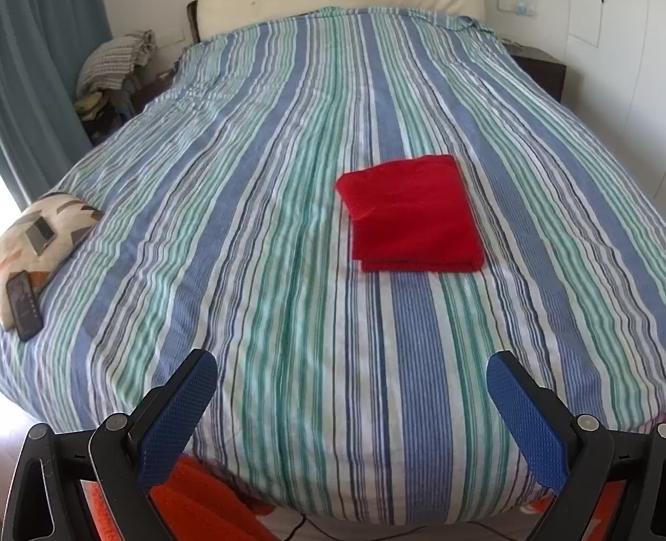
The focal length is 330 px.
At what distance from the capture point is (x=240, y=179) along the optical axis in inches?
24.59

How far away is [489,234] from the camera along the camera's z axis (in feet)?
1.490

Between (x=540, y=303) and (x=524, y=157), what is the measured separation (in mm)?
363

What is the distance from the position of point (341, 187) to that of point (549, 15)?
201.1 cm

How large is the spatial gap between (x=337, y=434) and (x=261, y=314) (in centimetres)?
18.0

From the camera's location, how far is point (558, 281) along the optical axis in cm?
37.9

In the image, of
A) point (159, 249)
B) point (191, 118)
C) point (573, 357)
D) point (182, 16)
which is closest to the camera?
point (573, 357)

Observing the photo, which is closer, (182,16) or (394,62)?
(394,62)

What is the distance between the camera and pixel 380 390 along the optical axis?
13.46 inches

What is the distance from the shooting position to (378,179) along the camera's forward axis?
53.8 centimetres

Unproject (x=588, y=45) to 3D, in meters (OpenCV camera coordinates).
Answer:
(1.435, -1.271, 1.056)

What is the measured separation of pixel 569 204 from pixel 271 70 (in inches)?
48.74

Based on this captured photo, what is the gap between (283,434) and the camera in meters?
0.324

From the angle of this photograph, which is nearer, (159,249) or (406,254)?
(406,254)

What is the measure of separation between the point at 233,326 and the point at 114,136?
114.0 cm

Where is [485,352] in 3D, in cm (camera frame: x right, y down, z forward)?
(17.8, 9.9, 34.6)

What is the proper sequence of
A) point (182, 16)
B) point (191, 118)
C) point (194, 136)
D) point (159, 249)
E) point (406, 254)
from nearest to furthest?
point (406, 254) → point (159, 249) → point (194, 136) → point (191, 118) → point (182, 16)

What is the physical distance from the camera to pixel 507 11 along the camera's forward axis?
4.106 feet

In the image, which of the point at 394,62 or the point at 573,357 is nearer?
the point at 573,357

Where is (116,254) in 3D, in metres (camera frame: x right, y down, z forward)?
(-0.424, -0.028, 0.534)

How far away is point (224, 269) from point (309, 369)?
20.6 cm

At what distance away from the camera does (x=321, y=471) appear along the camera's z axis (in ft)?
1.005

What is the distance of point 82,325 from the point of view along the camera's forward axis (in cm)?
42.9
